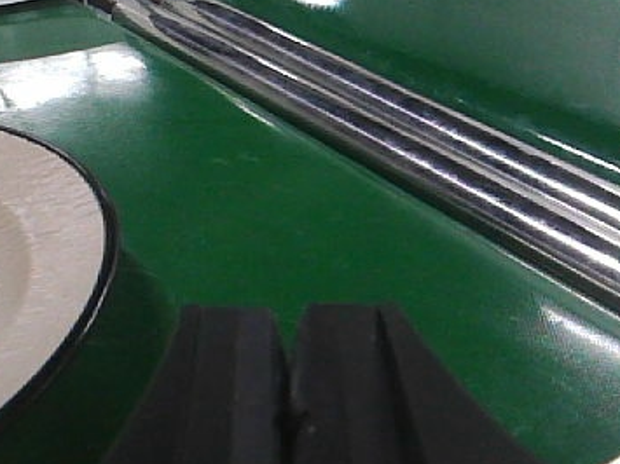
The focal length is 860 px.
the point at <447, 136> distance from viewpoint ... 44 cm.
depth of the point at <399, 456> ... 9 cm.
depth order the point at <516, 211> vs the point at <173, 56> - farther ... The point at <173, 56>.
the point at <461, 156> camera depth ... 43 cm.
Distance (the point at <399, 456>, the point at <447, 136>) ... 37 cm.
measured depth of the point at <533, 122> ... 46 cm.
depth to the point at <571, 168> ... 42 cm.
